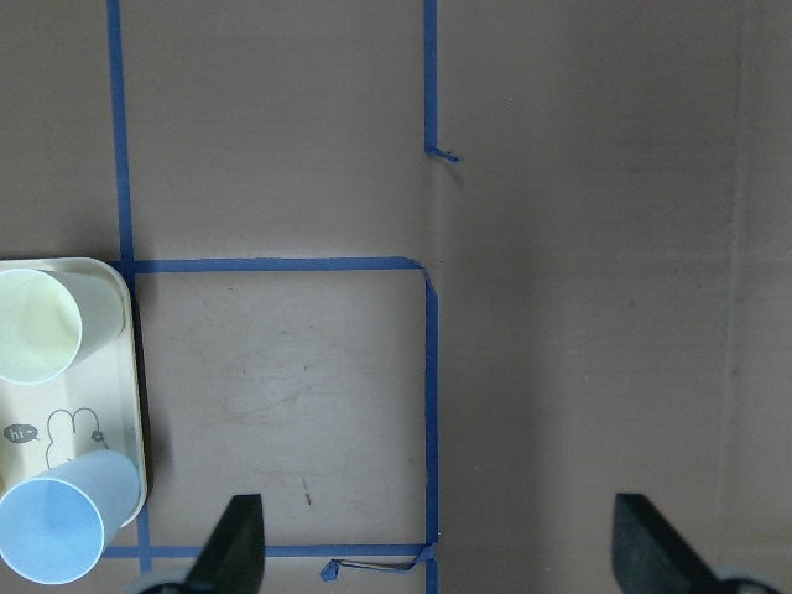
| tool-frame move to the blue cup seen at 48,545 | Left by 27 cm / down by 15 cm / forward by 25 cm. |
| TCP correction for the green cup seen at 36,324 | Left by 30 cm / up by 0 cm. |
